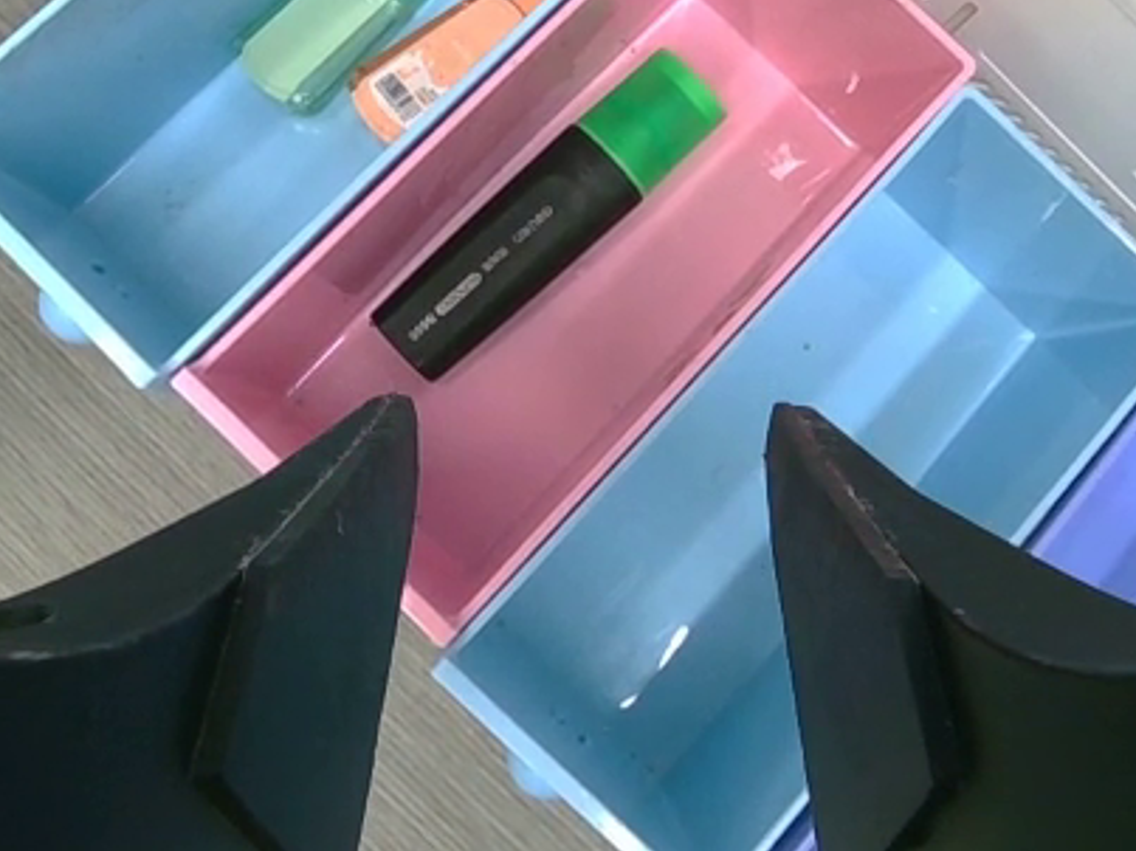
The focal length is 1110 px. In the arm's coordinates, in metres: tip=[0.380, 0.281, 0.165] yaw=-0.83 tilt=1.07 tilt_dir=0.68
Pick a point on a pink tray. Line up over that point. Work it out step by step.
Pink tray: pixel (824, 66)
Going straight down, the gripper lands at: (536, 469)
Error right in the image ~ 0.072 m
Error up in the image ~ 0.104 m
Image right, in the arm's axes = (cos(yaw), sin(yaw)) = (cos(-0.83), sin(-0.83)) = (0.675, -0.738)
Image up, in the arm's axes = (-sin(yaw), cos(yaw)) = (0.738, 0.675)
Move = error right * image right + error up * image up = 0.072 * (0.675, -0.738) + 0.104 * (0.738, 0.675) = (0.125, 0.017) m
Goal = tip + move = (0.380, 0.281) + (0.125, 0.017) = (0.505, 0.298) m
Distance to move = sqrt(0.125**2 + 0.017**2) = 0.126 m
Lined up before moving (within 0.02 m)? 0.126 >= 0.02, so no
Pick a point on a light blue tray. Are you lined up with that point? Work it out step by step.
Light blue tray: pixel (111, 145)
Going straight down, the gripper lands at: (536, 469)
Error right in the image ~ -0.110 m
Error up in the image ~ 0.079 m
Image right, in the arm's axes = (cos(yaw), sin(yaw)) = (cos(-0.83), sin(-0.83)) = (0.675, -0.738)
Image up, in the arm's axes = (-sin(yaw), cos(yaw)) = (0.738, 0.675)
Move = error right * image right + error up * image up = -0.110 * (0.675, -0.738) + 0.079 * (0.738, 0.675) = (-0.016, 0.135) m
Goal = tip + move = (0.380, 0.281) + (-0.016, 0.135) = (0.364, 0.416) m
Distance to move = sqrt((-0.016)**2 + 0.135**2) = 0.136 m
Lined up (within 0.02 m)? 0.136 >= 0.02, so no
